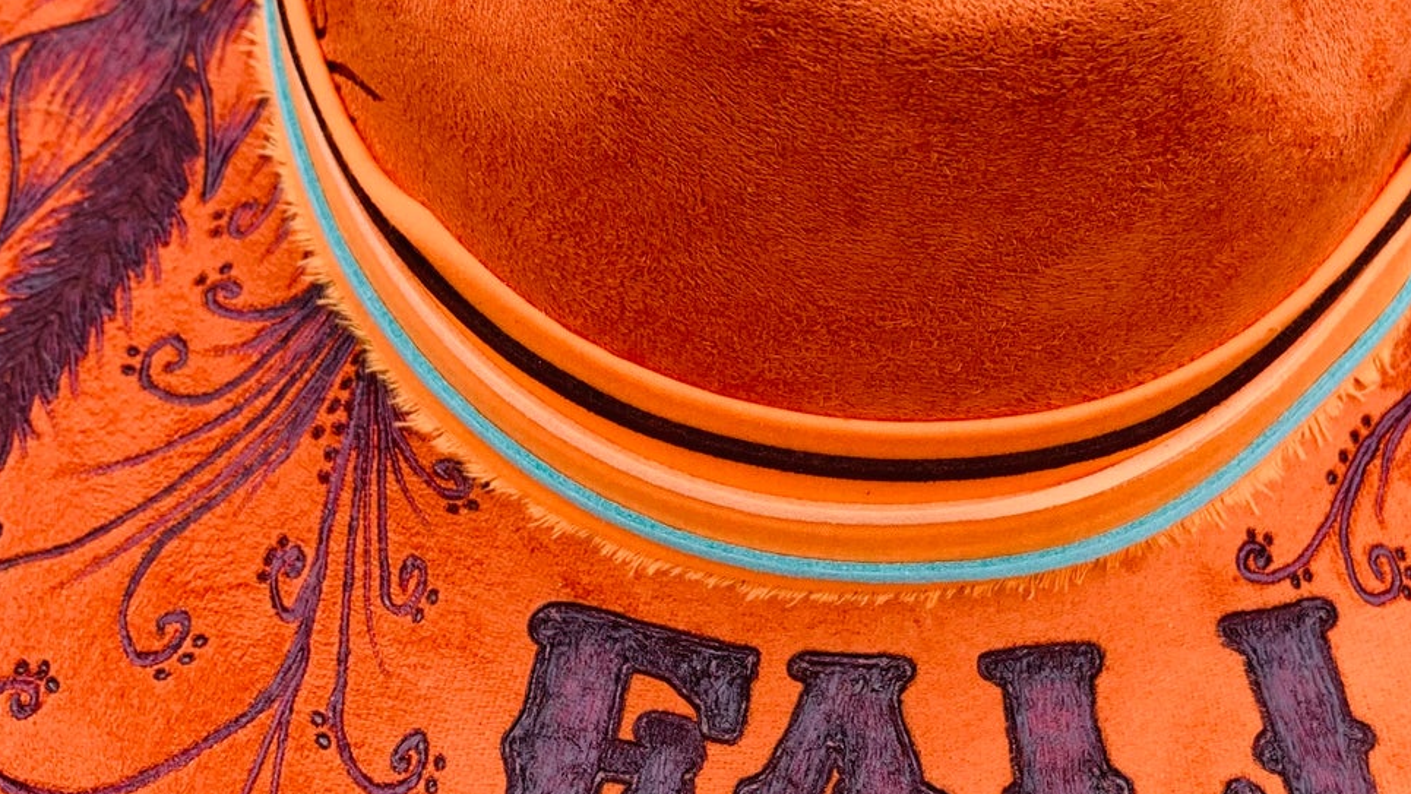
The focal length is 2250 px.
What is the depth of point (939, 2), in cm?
25.1
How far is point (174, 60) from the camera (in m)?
0.36
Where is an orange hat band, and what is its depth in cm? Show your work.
Pixel: (794, 456)
Endpoints: (322, 271), (1277, 448)
Span in the image = √((1277 - 322)² + (448 - 271)²) = 971 px
True span ≈ 13.2 cm
Depth = focal length × true span / span in the image = 2250 × 13.2 / 971 = 30.6 cm
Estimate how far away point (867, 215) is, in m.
0.27
